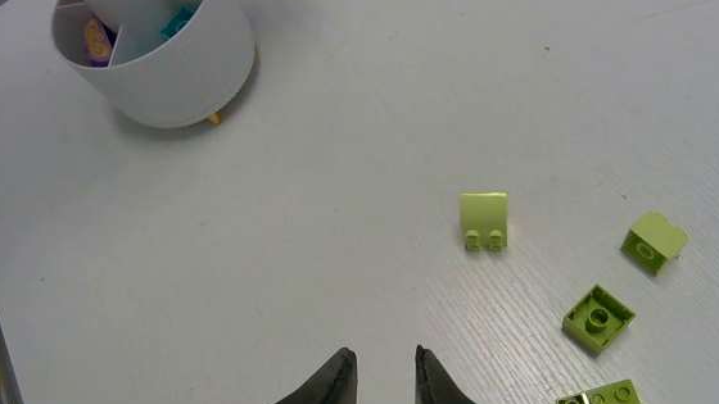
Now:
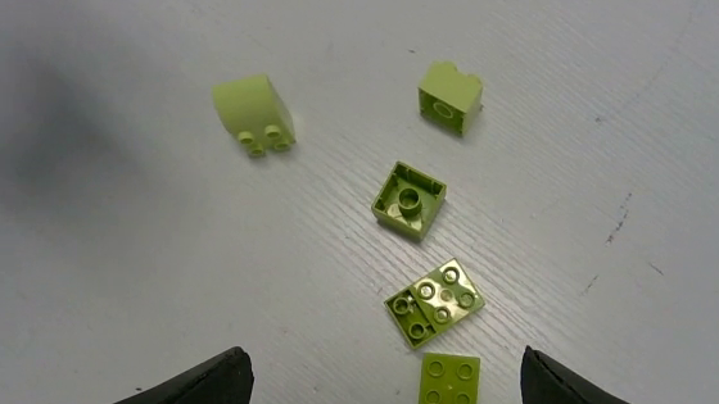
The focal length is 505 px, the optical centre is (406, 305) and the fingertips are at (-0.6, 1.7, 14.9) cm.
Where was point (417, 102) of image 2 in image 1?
[621, 239]
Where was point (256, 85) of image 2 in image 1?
[497, 198]
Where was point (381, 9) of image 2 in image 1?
[605, 158]
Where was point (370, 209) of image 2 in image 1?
[560, 317]
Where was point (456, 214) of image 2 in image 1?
[635, 342]
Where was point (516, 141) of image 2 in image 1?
[706, 293]
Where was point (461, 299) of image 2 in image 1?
out of view
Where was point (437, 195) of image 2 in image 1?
[625, 321]
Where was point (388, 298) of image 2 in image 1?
[559, 397]
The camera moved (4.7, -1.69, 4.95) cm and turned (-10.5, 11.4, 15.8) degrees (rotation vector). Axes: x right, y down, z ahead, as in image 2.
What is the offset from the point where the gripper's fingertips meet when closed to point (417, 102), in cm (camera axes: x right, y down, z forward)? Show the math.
In image 1: (621, 239)
Lens distortion: small
Without the rotation = (621, 239) rotated by (10.5, -11.4, -15.8) degrees = (481, 106)
Shift in x = 481 − 417 = 64 px
Pixels from centre = 481 − 406 = 75 px
Depth = (focal length × move right − pixels from centre × move ahead) / shift = (505 × 4.7 − 75 × 4.95) / 64 = (2373.5 − 371.25) / 64 = 2002.25 / 64 = 31.3 cm
Right of the camera = (x − centre x) × depth / focal length = (417 − 406) × 31.3 / 505 = 0.7 cm
Down from the camera = (y − centre y) × depth / focal length = (102 − 305) × 31.3 / 505 = -12.6 cm
Offset = (right, down, depth) − fingertips = (0.7, -12.6, 31.3) − (-0.6, 1.7, 14.9) = (1.3, -14.3, 16.4) cm
Between the fingers? no
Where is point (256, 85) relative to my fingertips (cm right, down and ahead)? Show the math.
In image 1: (497, 198)
Lens distortion: small
Without the rotation = (497, 198) rotated by (10.5, -11.4, -15.8) degrees = (352, 91)
Shift in x = 352 − 256 = 96 px
Pixels from centre = 352 − 406 = -54 px
Depth = (focal length × move right − pixels from centre × move ahead) / shift = (505 × 4.7 − (-54) × 4.95) / 96 = (2373.5 − (-267.3)) / 96 = 2640.8 / 96 = 27.5 cm
Right of the camera ≈ -8.3 cm
Down from the camera ≈ -12.1 cm
Offset = (right, down, depth) − fingertips = (-8.3, -12.1, 27.5) − (-0.6, 1.7, 14.9) = (-7.7, -13.8, 12.6) cm
Between the fingers? no
